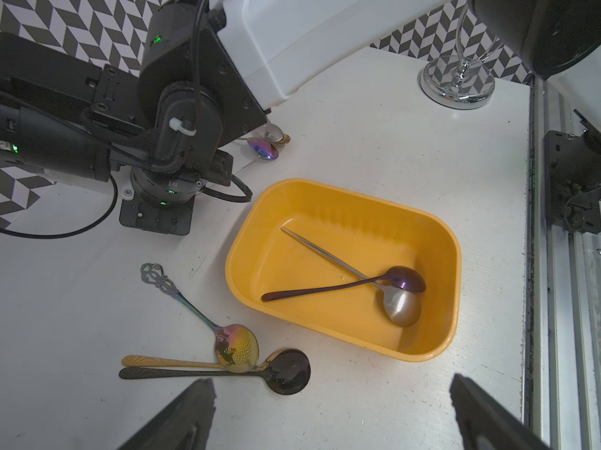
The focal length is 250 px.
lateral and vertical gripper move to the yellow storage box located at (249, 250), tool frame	0.084 m to the left / 0.062 m down
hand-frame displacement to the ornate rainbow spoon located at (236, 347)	0.088 m to the left / 0.132 m down / 0.133 m forward
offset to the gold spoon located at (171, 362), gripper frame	0.166 m to the left / 0.155 m down / 0.133 m forward
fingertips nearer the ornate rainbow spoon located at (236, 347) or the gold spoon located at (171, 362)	The ornate rainbow spoon
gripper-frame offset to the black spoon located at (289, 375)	0.031 m to the left / 0.149 m down / 0.114 m forward
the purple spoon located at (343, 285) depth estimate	0.320 m
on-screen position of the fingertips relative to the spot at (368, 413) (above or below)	Above
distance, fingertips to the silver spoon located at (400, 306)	0.222 m
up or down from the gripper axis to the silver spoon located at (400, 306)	Down
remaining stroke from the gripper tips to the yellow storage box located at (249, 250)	0.209 m
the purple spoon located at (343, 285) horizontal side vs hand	Right
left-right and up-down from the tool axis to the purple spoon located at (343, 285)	0.032 m to the right / 0.104 m down
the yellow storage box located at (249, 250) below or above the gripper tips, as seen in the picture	Above
